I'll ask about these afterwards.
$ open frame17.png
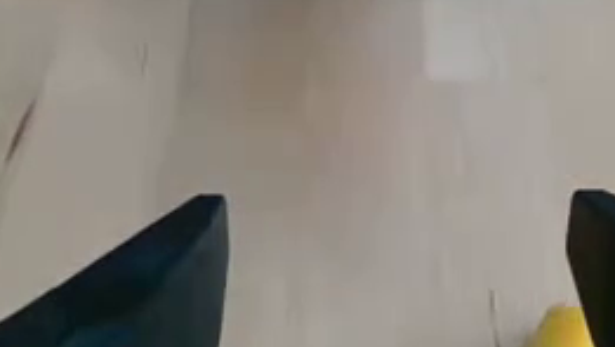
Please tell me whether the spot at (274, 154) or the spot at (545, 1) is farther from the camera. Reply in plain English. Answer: That would be the spot at (545, 1).
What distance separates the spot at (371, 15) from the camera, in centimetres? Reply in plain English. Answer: About 30.3 centimetres.
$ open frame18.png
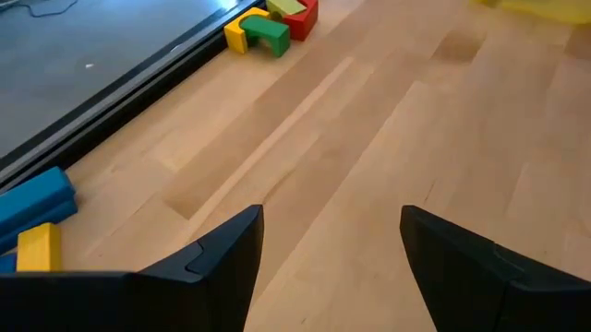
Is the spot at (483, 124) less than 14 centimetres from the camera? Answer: nope
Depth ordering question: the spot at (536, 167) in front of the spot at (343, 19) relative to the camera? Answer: yep
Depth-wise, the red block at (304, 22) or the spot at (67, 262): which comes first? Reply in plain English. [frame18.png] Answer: The spot at (67, 262) is nearer the lens.
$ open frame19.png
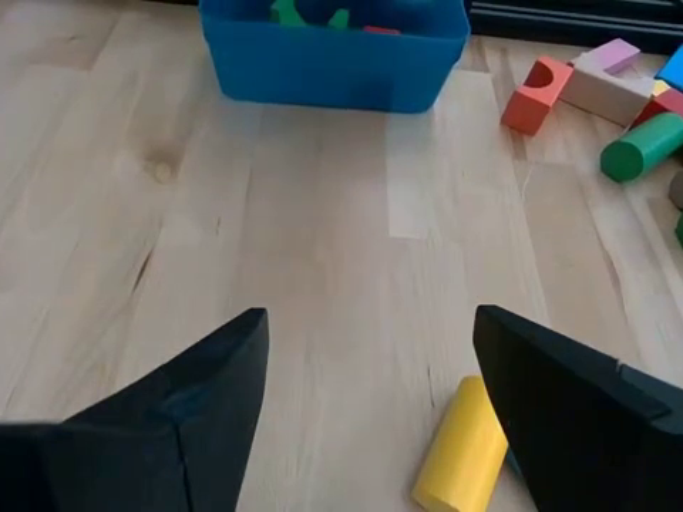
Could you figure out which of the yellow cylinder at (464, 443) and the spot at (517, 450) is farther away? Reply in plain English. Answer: The farther one is the yellow cylinder at (464, 443).
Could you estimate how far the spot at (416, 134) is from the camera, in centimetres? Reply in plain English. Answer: Maybe 35.1 centimetres.
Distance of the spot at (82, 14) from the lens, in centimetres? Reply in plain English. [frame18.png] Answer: The depth is 209.5 centimetres.
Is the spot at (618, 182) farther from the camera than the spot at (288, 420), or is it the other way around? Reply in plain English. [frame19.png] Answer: The spot at (618, 182) lies farther out.
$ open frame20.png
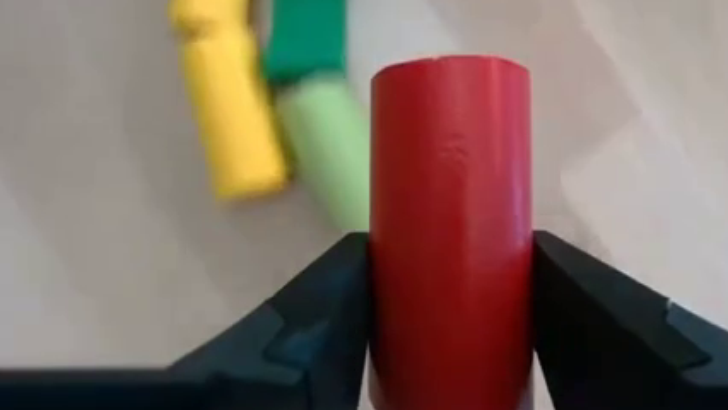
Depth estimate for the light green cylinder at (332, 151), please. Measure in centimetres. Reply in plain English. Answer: Roughly 20.6 centimetres.
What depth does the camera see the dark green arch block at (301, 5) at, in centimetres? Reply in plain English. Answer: That's 21.2 centimetres.
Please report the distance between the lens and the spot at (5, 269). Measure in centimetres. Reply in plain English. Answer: The spot at (5, 269) sits about 24.6 centimetres away.
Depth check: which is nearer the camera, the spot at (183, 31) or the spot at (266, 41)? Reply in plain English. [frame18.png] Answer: The nearer one is the spot at (266, 41).
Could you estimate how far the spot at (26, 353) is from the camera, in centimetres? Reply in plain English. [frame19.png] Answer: It's about 22.7 centimetres away.
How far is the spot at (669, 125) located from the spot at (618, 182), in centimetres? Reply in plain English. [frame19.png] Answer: Approximately 5.3 centimetres.
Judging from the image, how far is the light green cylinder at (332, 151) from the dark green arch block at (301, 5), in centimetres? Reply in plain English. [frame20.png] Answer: Best guess: 5.9 centimetres.
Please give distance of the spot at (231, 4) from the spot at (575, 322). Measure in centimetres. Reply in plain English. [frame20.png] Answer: About 17.7 centimetres apart.
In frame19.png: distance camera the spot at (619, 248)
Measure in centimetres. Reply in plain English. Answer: About 30.8 centimetres from the camera.
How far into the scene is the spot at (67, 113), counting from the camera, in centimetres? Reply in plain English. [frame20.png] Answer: That's 24.2 centimetres.
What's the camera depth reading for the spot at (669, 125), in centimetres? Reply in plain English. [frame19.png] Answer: 33.9 centimetres from the camera.
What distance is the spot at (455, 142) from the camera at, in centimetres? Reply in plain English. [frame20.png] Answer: About 8.5 centimetres from the camera.
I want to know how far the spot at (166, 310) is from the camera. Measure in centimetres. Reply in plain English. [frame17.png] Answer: Estimated at 7.9 centimetres.
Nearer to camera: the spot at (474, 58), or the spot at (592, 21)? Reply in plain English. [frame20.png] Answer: The closer one is the spot at (474, 58).
